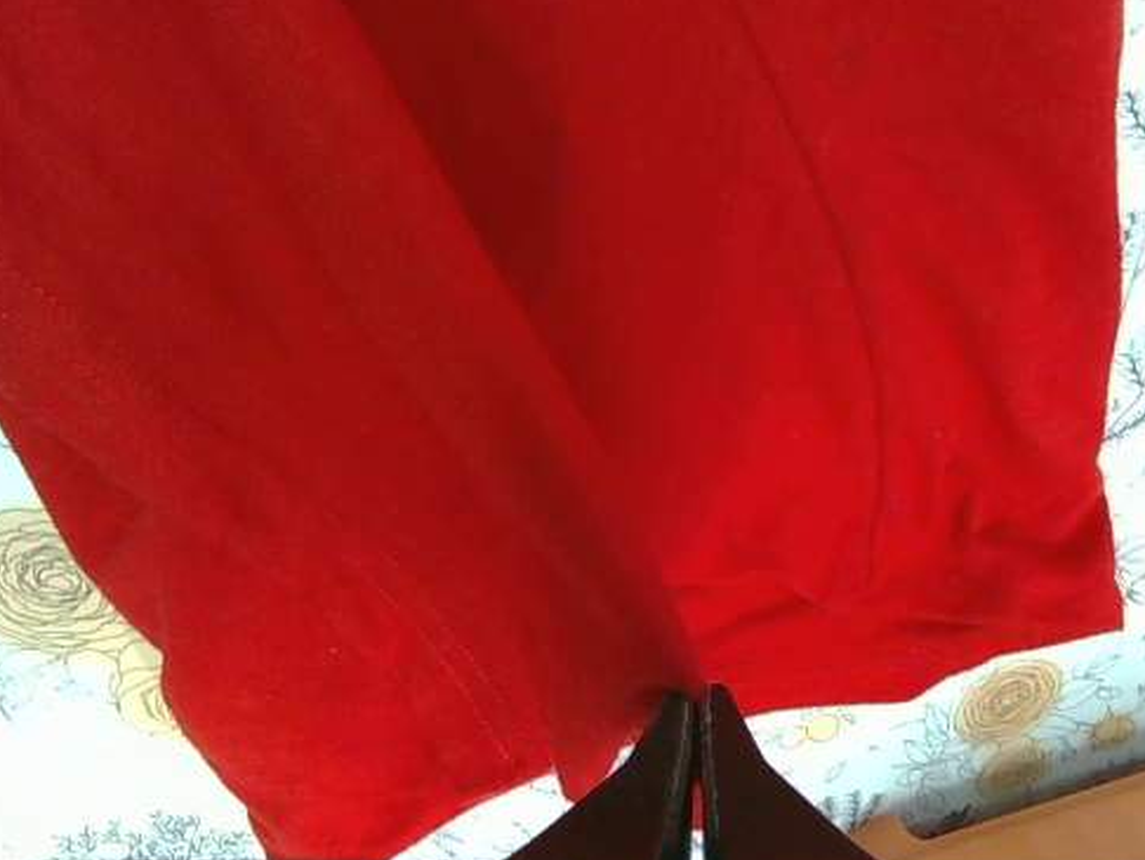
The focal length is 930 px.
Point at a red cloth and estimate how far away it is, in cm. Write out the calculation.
Pixel: (750, 408)
Edge pixels: (3, 422), (1101, 422)
Span in the image = 1101 - 3 = 1098 px
Actual span ≈ 23.1 cm
Distance = focal length × actual span / span in the image = 930 × 23.1 / 1098 = 19.6 cm
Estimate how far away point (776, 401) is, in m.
0.20
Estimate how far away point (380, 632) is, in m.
0.21
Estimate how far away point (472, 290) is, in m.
0.16
